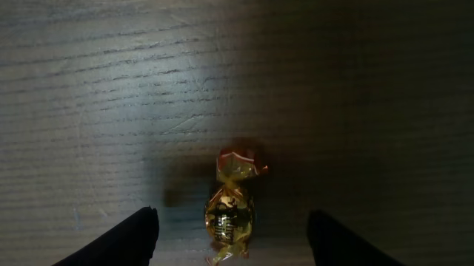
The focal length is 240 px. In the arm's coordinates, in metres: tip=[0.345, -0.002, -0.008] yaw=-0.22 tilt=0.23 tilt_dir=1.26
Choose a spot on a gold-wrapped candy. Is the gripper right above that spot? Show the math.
Gold-wrapped candy: at (231, 208)
Going straight down, the gripper lands at: (236, 209)
Offset right in the image ≈ -0.002 m
Offset up in the image ≈ 0.003 m
Image right, in the arm's axes = (cos(yaw), sin(yaw)) = (cos(-0.22), sin(-0.22)) = (0.976, -0.218)
Image up, in the arm's axes = (-sin(yaw), cos(yaw)) = (0.218, 0.976)
Move = offset right * image right + offset up * image up = -0.002 * (0.976, -0.218) + 0.003 * (0.218, 0.976) = (-0.001, 0.003) m
New position = tip + move = (0.345, -0.002) + (-0.001, 0.003) = (0.344, 0.001) m
Distance to move = sqrt((-0.001)^2 + 0.003^2) = 0.003 m
Lined up (within 0.02 m)? 0.003 < 0.02, so yes
